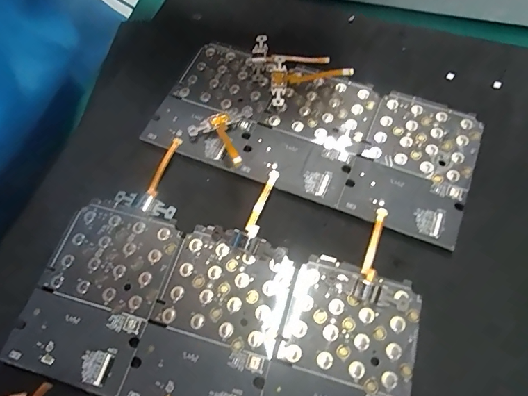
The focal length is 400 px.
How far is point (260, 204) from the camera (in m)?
0.20
